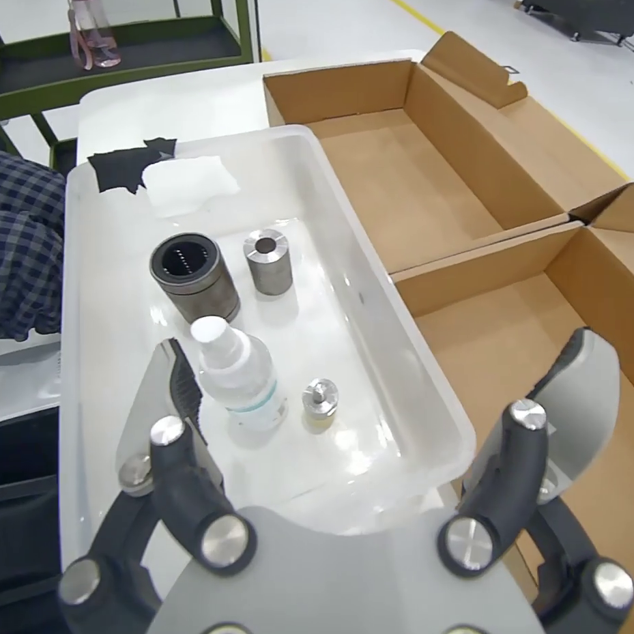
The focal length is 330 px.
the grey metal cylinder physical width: 0.035 m.
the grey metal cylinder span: 0.061 m.
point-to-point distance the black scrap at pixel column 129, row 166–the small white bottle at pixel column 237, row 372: 0.213 m.
